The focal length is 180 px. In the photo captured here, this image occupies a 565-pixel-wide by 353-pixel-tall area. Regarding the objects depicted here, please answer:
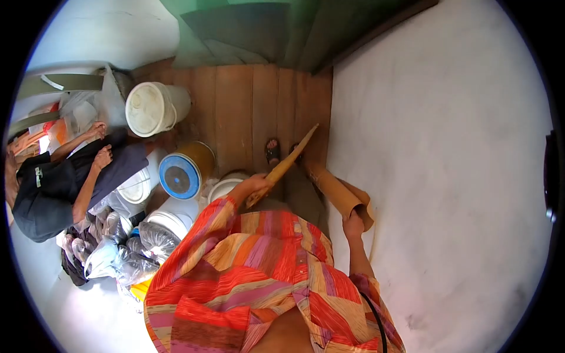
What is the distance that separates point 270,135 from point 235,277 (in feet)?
3.473

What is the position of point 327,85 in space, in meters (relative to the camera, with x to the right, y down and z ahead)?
(0.299, -0.607, 1.067)

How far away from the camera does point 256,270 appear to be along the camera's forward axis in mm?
220

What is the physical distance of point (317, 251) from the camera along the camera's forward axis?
0.444 m

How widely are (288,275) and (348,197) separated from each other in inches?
20.99

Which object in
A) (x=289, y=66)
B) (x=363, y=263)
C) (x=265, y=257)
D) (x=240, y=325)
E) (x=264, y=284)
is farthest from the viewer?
(x=289, y=66)

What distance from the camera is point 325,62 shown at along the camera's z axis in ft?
2.722

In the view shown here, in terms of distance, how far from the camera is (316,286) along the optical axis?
23.1cm

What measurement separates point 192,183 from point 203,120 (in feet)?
1.517

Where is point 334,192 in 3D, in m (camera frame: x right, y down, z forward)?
(0.233, 0.068, 0.783)

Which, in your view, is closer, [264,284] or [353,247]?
[264,284]

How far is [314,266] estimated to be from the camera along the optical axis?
28.7cm

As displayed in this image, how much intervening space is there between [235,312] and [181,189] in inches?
40.63

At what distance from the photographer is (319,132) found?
1.172 metres

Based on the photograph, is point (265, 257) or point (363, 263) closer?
point (265, 257)

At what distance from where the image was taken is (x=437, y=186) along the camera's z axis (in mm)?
337

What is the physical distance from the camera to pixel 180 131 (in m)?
1.130

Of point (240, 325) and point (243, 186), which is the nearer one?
point (240, 325)

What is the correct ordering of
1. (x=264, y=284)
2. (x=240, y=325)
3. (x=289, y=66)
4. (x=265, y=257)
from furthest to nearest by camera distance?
(x=289, y=66)
(x=265, y=257)
(x=264, y=284)
(x=240, y=325)

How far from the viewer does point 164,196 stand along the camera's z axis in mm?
1345

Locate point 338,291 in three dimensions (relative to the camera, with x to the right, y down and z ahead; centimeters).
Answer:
(8.6, 17.6, 22.7)

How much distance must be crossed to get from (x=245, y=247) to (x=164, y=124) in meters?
0.883

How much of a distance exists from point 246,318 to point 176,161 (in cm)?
98.5
